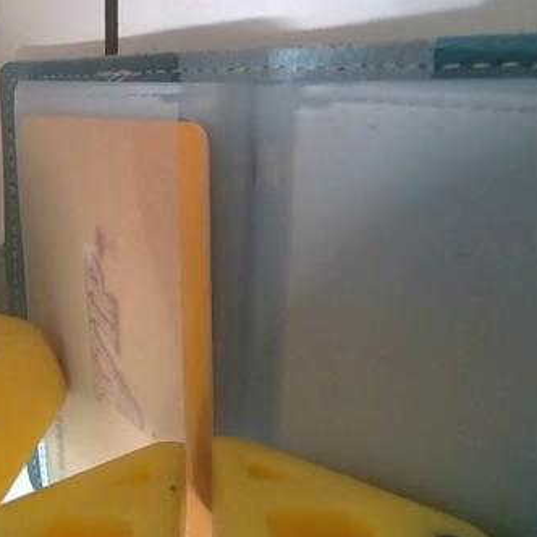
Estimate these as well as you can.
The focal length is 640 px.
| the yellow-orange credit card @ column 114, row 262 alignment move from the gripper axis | 14 millimetres to the left / 21 millimetres up |
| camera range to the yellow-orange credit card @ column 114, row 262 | 105 millimetres |
